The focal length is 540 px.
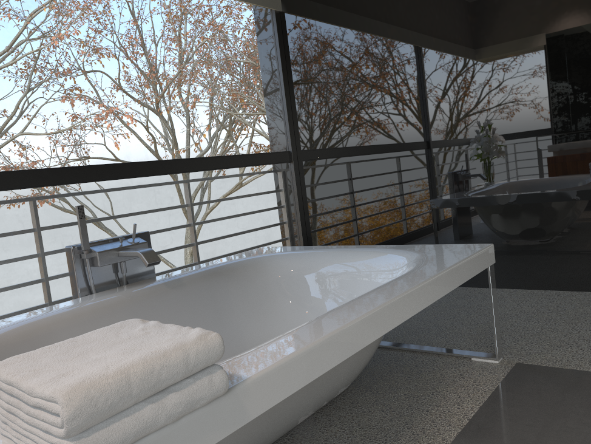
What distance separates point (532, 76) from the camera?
3.19 metres

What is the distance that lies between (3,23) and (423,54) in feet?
10.5

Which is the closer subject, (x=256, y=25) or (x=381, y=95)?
(x=381, y=95)

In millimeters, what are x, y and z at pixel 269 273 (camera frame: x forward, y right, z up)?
(2715, -130, -259)

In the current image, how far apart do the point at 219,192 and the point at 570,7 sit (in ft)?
11.4

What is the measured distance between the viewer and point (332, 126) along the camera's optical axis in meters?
4.10

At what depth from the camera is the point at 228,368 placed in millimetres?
1179

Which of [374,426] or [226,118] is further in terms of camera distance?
[226,118]

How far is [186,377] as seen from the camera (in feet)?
3.22

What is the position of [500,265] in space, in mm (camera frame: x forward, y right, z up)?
(3479, 1322, -278)

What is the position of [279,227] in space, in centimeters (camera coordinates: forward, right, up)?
(621, -19, -6)

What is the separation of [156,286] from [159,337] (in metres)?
1.36

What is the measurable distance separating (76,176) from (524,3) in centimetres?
275

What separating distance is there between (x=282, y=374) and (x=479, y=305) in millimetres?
2289

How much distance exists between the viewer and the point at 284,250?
113 inches

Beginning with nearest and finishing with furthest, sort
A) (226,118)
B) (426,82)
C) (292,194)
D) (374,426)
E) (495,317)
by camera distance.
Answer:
1. (374,426)
2. (495,317)
3. (426,82)
4. (292,194)
5. (226,118)

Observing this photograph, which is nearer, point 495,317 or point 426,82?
point 495,317

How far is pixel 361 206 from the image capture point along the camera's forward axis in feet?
13.3

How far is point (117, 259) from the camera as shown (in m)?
2.35

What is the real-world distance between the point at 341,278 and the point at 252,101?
41.5 ft

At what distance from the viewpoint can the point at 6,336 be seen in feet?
5.94

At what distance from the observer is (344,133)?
4046mm

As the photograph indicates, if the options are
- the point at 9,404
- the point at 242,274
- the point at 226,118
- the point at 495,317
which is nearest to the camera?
the point at 9,404
